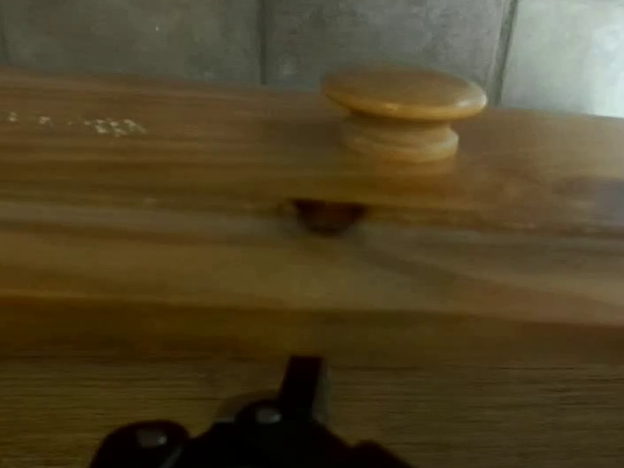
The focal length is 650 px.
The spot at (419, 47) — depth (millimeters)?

820 mm

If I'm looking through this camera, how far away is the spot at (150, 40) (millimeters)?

829 mm

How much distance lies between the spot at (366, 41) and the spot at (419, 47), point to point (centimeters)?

6.6 cm

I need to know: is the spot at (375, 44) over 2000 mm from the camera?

Nope

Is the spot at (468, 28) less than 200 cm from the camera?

Yep

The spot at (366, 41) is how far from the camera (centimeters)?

81.9 cm

